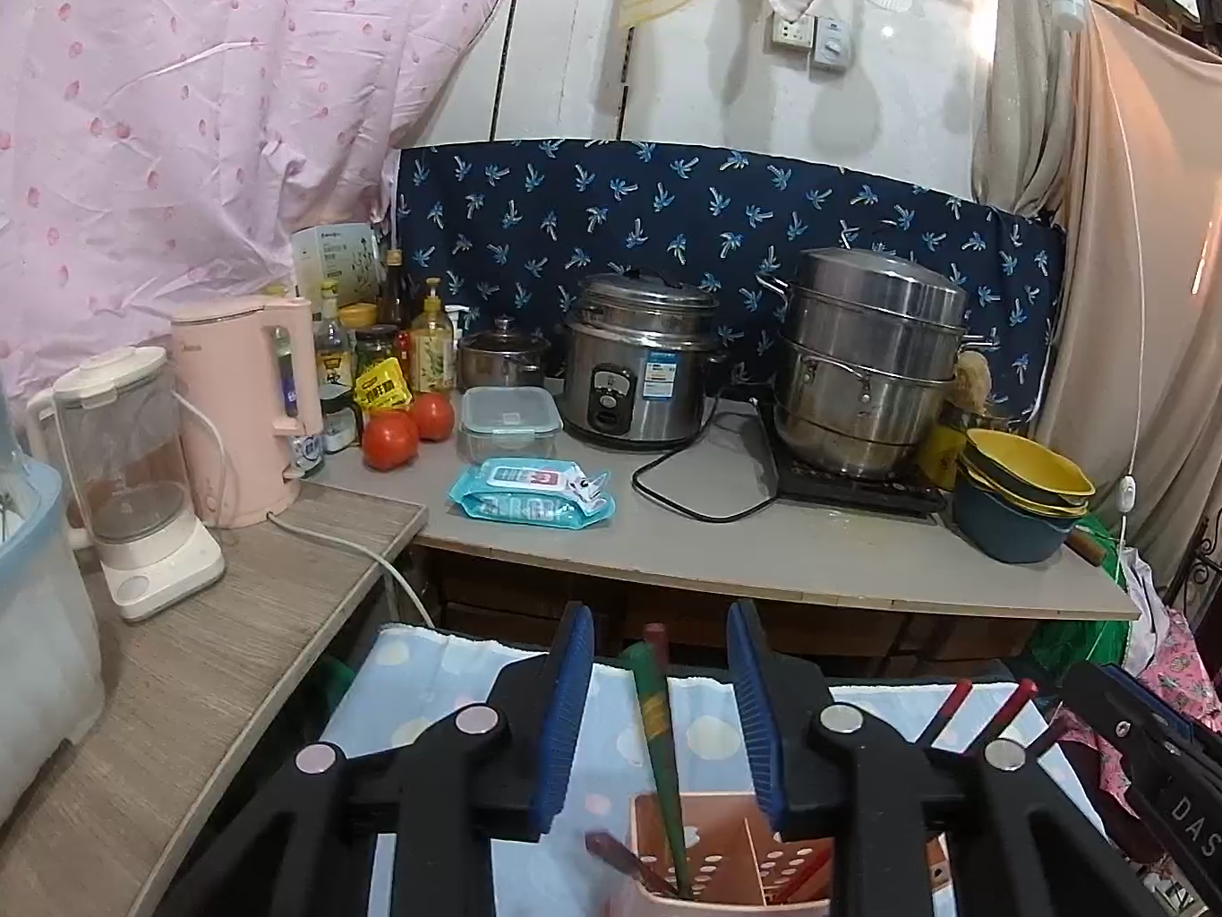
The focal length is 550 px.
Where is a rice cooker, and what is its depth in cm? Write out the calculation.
Location: (640, 365)
Edge pixels: (624, 447), (651, 280)
Size in pixels = sqrt((651 - 624)**2 + (447 - 280)**2) = 169 px
Real size ~ 26.3 cm
Distance from the camera = focal length * real size / size in pixels = 550 * 26.3 / 169 = 85.6 cm
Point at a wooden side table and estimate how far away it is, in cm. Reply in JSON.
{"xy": [210, 670], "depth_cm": 31.6}
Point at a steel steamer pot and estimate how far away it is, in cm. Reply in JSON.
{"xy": [873, 356], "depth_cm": 71.4}
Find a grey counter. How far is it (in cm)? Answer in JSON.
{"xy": [747, 535], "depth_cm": 69.3}
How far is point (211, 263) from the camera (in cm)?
54.2
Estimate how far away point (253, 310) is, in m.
0.441
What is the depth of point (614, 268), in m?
1.037
